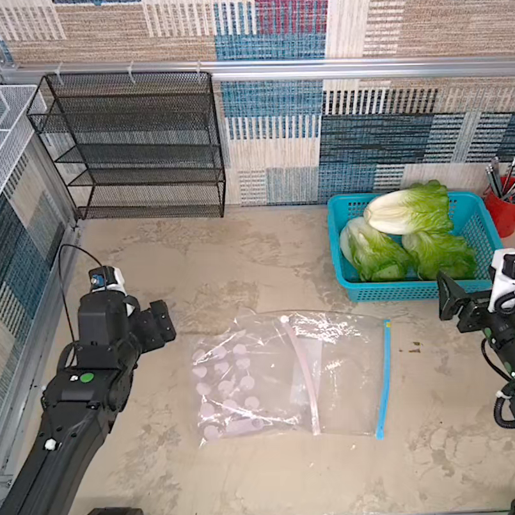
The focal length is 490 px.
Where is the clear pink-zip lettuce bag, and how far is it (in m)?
(261, 373), 0.930 m
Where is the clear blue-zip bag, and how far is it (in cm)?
(343, 362), 96.3 cm
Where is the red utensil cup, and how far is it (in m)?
(504, 206), 1.088 m
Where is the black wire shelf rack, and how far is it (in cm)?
(132, 143), 111.3 cm
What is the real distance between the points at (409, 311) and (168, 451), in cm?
55.2
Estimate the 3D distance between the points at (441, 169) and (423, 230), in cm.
24.2
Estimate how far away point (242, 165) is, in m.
1.17
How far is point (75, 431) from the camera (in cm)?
51.9
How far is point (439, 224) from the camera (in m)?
1.02
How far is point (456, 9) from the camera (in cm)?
89.2
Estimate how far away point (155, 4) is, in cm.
86.8
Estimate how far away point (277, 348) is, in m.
0.97
